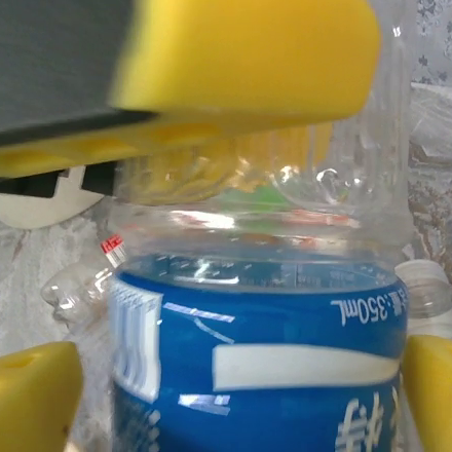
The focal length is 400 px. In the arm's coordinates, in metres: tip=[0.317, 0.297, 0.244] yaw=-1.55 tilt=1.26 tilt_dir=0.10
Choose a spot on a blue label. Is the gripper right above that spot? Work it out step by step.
Blue label: at (255, 370)
Spot straight below the gripper: (241, 357)
Offset right in the image ≈ 0.009 m
Offset up in the image ≈ -0.015 m
Image right, in the arm's axes = (cos(yaw), sin(yaw)) = (cos(-1.55), sin(-1.55)) = (0.021, -1.000)
Image up, in the arm's axes = (-sin(yaw), cos(yaw)) = (1.000, 0.021)
Move = offset right × image right + offset up × image up = 0.009 × (0.021, -1.000) + (-0.015) × (1.000, 0.021) = (-0.015, -0.009) m
Goal = tip + move = (0.317, 0.297) + (-0.015, -0.009) = (0.302, 0.288) m
Length of the move = √((-0.015)² + (-0.009)²) = 0.017 m
Lined up (within 0.02 m)? 0.017 < 0.02, so yes
